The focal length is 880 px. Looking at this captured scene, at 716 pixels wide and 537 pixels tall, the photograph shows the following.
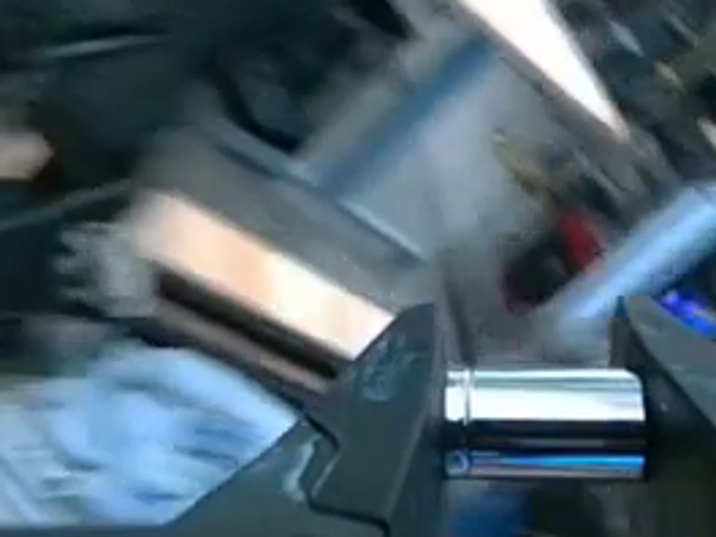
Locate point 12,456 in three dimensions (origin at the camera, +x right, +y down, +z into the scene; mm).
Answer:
(-184, 100, 500)

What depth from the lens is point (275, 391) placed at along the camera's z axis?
0.657 metres

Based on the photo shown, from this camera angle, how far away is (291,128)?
2.400 metres

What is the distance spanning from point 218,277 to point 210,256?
0.023m

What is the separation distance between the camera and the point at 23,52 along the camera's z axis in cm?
35.7

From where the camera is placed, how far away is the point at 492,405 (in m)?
0.096

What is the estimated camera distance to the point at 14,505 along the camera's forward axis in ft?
1.593

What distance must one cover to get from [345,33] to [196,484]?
6.104 ft

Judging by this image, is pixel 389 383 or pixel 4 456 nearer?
pixel 389 383

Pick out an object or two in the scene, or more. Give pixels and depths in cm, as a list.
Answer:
- short shiny metal shaft [546,408]: 9.6 cm

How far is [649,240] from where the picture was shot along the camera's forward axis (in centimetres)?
190.2

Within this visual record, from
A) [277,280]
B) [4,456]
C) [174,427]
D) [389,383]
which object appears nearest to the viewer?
[389,383]

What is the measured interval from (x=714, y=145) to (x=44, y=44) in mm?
3498

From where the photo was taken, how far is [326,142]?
2383 mm

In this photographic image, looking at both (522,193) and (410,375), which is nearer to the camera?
(410,375)

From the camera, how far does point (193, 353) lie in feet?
1.991

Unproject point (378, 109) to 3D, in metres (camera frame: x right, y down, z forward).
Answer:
(0.055, -0.409, 2.255)

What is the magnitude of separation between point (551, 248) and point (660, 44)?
1514mm
